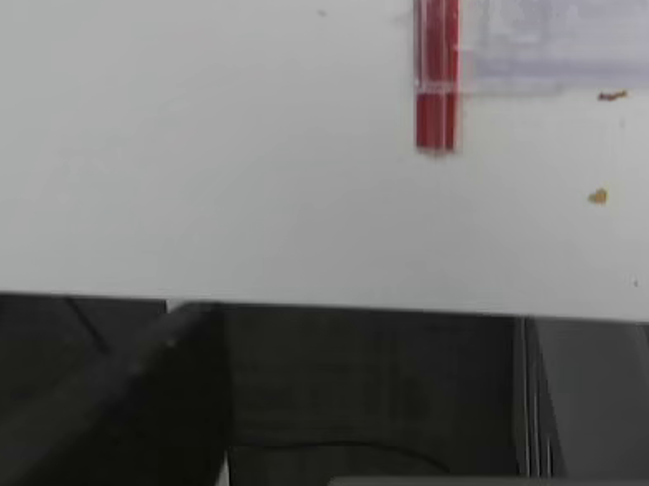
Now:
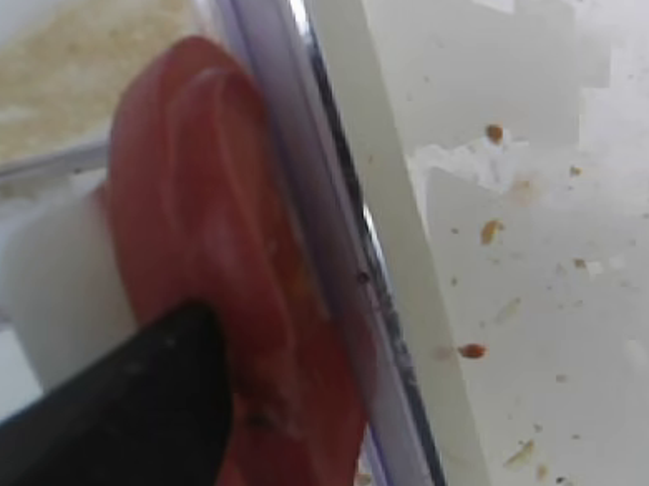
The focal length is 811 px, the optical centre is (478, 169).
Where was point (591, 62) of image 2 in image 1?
out of view
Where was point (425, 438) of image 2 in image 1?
out of view
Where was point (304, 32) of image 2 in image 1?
out of view
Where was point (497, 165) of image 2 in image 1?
out of view
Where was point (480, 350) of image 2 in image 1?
out of view
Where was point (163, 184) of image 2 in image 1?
out of view
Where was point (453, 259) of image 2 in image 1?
out of view
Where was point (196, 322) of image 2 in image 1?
on the gripper
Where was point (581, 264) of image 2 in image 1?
out of view
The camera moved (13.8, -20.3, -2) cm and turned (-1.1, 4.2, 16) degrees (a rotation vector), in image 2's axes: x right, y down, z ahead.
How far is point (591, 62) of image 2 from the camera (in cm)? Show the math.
In image 1: out of view, so can't triangulate
Depth ≈ 17.4 cm
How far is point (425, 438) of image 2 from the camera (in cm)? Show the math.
In image 1: out of view, so can't triangulate
Depth ≈ 20.1 cm
